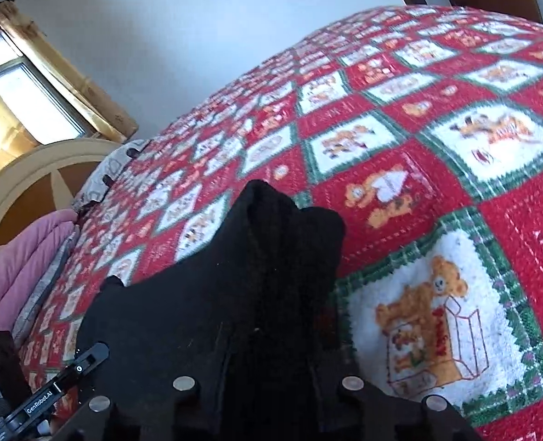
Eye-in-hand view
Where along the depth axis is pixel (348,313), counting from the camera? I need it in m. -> 0.134 m.
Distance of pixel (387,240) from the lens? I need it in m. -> 0.147 m.
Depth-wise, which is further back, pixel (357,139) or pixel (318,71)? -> Pixel (318,71).
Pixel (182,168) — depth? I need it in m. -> 0.593 m.
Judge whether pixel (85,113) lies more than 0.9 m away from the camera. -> Yes.
